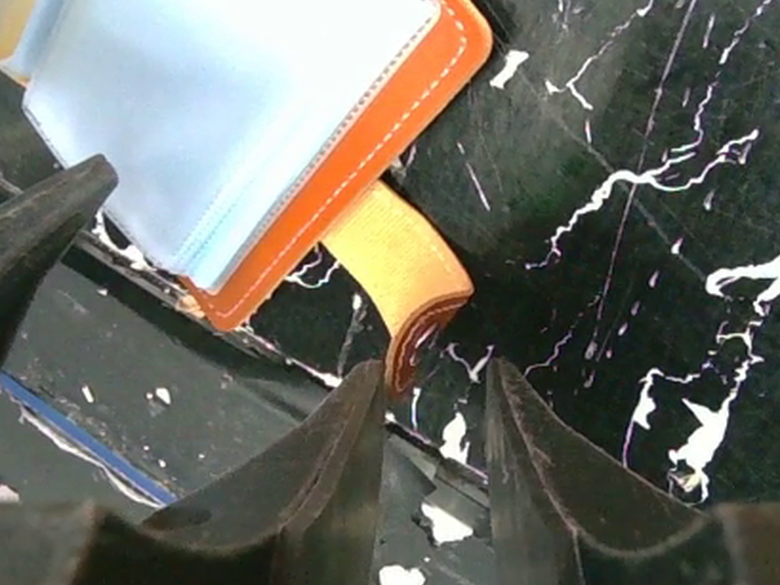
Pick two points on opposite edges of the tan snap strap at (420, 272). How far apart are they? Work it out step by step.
True size ≈ 2.1 cm
Opposite edges: (370, 297), (454, 257)
Size in the image = √((454 - 370)² + (297 - 257)²) = 93 px
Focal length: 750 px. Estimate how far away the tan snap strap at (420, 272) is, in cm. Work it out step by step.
Distance = focal length × true size / size in the image = 750 × 2.1 / 93 = 16.9 cm
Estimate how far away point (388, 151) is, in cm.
14.7
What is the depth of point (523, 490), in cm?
8.6
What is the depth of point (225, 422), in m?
0.219
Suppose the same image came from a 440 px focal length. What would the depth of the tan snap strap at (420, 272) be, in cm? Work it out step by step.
Distance = focal length × true size / size in the image = 440 × 2.1 / 93 = 9.9 cm
